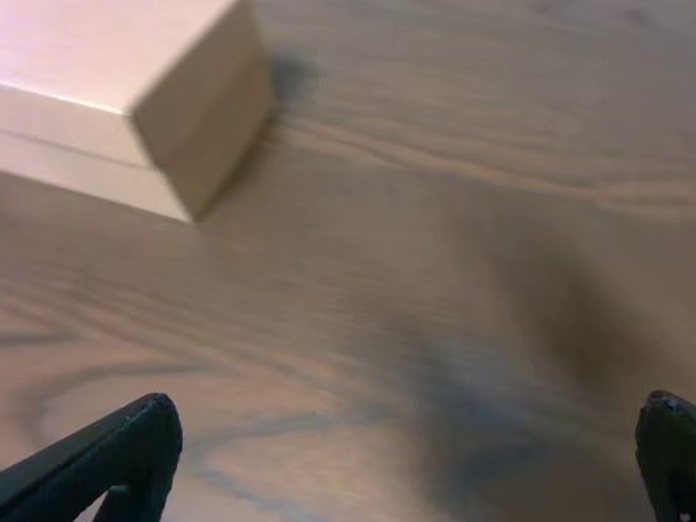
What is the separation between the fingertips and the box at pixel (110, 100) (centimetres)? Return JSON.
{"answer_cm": 24.4}
